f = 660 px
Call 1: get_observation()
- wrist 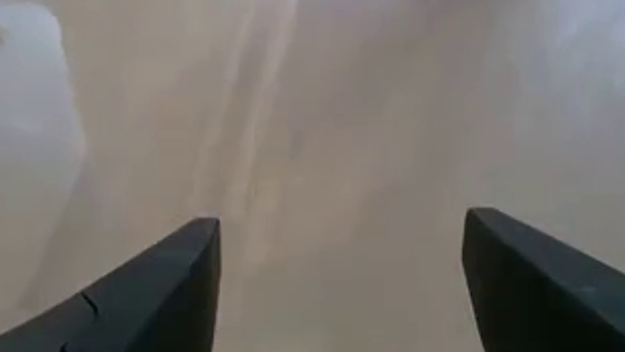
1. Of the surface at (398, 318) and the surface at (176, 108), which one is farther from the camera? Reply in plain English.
the surface at (176, 108)
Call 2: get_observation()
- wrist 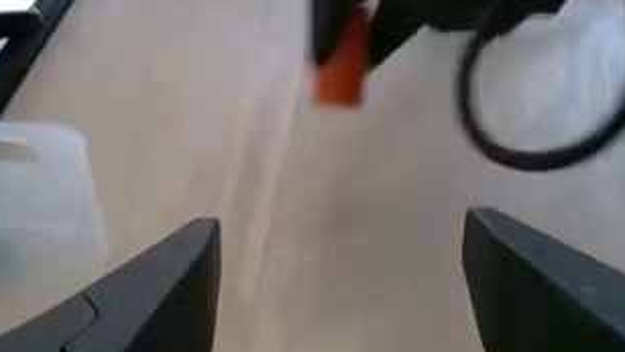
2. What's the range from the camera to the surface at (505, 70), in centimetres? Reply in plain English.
Its depth is about 47.2 cm.
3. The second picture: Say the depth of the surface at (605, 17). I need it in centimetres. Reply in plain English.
It's 50.4 cm away.
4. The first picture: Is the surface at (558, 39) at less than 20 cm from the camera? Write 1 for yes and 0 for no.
0
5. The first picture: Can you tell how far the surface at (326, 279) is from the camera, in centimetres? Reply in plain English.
30.0 cm, roughly.
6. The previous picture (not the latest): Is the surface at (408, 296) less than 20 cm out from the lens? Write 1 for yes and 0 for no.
0
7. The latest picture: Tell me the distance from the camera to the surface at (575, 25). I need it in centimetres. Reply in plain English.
It's 49.9 cm away.
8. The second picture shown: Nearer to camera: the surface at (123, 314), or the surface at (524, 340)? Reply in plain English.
It's the surface at (123, 314).
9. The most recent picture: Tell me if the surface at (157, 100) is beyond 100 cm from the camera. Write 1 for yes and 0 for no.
0
